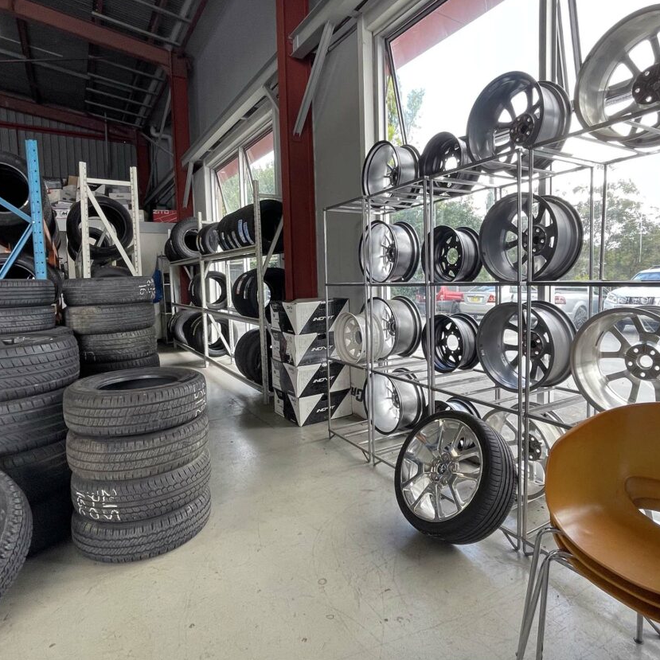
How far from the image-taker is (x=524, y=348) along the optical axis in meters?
2.03

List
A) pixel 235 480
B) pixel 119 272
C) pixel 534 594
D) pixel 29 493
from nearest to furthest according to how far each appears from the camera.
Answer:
pixel 534 594 < pixel 29 493 < pixel 235 480 < pixel 119 272

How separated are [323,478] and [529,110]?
2.50 meters

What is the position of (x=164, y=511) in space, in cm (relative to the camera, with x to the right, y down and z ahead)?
(-82, 90, 207)

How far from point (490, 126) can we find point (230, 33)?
544 centimetres

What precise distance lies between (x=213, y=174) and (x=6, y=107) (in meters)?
7.56

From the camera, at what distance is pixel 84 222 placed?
13.7 feet

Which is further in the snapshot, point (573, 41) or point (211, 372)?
point (211, 372)

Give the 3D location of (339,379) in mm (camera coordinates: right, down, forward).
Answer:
(84, 457, 3974)

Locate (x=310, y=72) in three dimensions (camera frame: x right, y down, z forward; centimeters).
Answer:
(-21, -271, 427)

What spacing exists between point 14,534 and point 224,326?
16.8 feet

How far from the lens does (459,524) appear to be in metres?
1.97

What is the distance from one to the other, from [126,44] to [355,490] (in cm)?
870

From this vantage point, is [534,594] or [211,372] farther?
[211,372]

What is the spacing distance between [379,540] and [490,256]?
162cm

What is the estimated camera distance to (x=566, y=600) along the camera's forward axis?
1.81 meters

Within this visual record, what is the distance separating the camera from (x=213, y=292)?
7426 millimetres

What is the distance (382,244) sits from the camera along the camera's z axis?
3265 mm

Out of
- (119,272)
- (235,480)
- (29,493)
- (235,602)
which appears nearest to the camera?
(235,602)

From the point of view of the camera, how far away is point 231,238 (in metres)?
5.22

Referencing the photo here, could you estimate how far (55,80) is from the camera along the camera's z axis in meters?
9.63

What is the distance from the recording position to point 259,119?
580 centimetres

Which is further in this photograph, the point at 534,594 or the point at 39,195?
the point at 39,195
